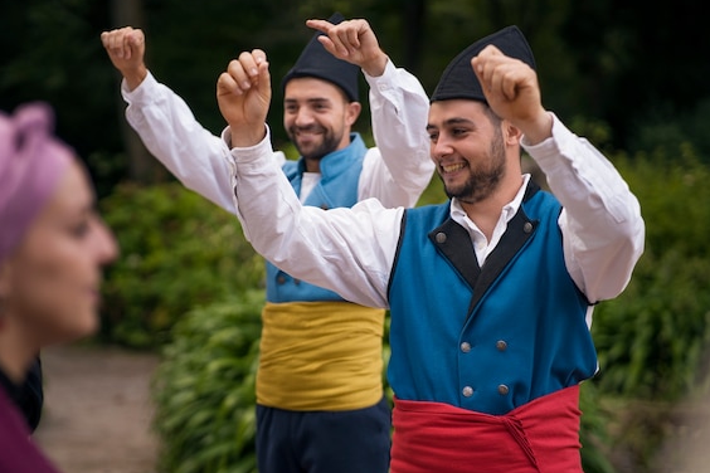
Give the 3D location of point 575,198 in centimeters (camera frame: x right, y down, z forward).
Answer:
(50, -9, 275)

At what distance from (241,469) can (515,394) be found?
2800mm

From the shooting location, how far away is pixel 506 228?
3.15m

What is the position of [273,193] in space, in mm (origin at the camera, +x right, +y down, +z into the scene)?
(-206, -110, 3054)

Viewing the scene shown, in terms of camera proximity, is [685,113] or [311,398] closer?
[311,398]

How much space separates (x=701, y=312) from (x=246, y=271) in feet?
9.51

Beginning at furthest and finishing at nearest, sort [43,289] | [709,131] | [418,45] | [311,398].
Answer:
[418,45] > [709,131] > [311,398] > [43,289]

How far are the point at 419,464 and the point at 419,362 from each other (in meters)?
0.27

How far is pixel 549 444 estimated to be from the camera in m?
3.09

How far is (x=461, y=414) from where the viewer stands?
10.0 ft

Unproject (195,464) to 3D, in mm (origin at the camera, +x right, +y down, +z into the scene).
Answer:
(-790, 1133, 5971)

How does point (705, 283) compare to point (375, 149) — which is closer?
point (375, 149)

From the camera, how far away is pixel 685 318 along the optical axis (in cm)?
744

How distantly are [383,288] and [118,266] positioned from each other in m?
8.20

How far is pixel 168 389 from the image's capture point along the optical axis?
672 centimetres

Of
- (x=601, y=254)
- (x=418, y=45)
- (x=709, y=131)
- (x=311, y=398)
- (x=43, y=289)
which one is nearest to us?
(x=43, y=289)

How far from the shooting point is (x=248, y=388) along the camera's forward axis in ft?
19.1

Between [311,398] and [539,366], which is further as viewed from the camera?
[311,398]

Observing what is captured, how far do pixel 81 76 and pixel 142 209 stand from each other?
3.89m

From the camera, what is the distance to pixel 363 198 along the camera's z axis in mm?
4234

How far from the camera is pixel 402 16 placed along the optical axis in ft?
60.4

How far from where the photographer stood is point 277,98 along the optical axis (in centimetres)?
1556

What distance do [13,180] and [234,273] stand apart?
6853mm
